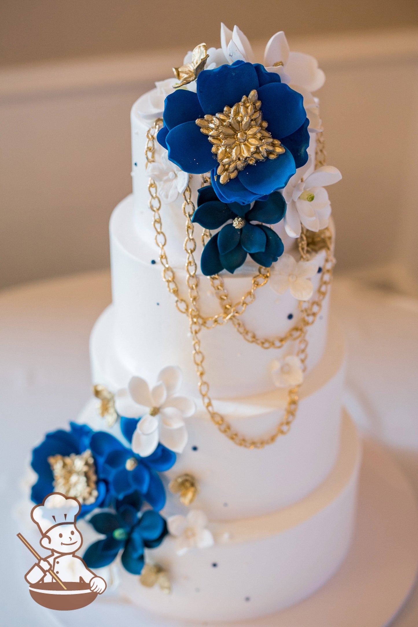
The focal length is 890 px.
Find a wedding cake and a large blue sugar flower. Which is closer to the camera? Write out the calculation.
Wedding cake: pixel (220, 349), depth ~ 69.8 cm
Large blue sugar flower: pixel (213, 103), depth ~ 62.0 cm
Depths: 62.0 < 69.8
Closer to the camera: large blue sugar flower
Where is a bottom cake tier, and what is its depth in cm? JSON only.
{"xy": [259, 553], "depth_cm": 74.5}
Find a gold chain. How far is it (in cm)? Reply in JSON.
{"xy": [227, 311], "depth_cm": 68.0}
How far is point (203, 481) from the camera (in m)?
0.73
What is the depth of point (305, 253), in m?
0.70
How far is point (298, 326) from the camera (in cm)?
71.7
